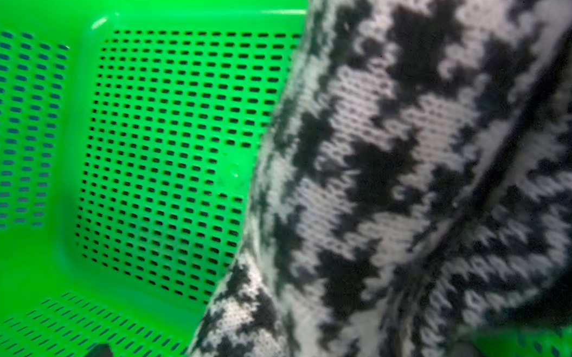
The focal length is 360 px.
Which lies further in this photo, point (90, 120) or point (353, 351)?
point (90, 120)

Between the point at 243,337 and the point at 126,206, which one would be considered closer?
the point at 243,337

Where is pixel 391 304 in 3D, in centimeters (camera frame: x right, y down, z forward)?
(2.7, 3.0, 9.6)

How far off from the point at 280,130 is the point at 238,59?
0.452 feet

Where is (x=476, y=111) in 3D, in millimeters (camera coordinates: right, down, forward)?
(42, -14, 83)

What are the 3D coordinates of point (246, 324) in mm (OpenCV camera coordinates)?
(-16, 55, 147)

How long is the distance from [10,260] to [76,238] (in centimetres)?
4.4

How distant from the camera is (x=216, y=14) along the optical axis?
0.233m

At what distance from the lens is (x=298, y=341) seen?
0.099 metres

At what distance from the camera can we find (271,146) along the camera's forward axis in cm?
10.6

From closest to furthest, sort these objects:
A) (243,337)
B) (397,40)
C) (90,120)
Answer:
(397,40)
(243,337)
(90,120)

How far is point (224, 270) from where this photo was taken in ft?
0.741

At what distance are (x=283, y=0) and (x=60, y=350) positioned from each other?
229 millimetres

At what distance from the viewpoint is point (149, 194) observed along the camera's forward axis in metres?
0.248

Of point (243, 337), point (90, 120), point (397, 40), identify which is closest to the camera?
point (397, 40)

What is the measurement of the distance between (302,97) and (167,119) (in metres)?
0.171

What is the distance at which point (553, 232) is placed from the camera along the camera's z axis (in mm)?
89

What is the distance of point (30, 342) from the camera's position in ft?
0.691

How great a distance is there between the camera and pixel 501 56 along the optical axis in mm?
79

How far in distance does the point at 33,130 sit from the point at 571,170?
0.303 meters

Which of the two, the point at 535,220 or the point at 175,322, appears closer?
the point at 535,220

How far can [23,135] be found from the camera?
252mm

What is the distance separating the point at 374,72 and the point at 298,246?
4.3 centimetres
